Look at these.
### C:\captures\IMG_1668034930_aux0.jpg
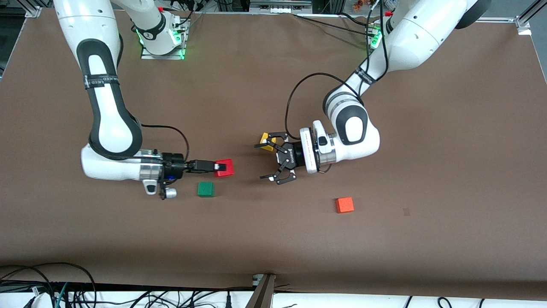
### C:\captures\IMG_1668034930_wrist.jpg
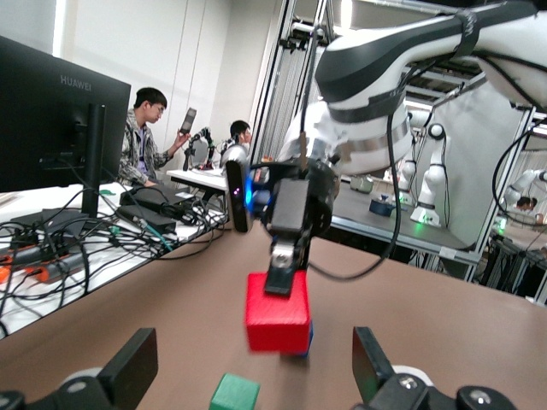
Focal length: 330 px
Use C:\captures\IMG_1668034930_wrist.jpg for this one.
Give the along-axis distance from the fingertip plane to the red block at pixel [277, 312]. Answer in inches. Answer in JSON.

{"value_in": 5}

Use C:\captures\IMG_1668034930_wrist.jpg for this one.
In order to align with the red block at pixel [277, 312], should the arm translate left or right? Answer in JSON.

{"value": "right"}

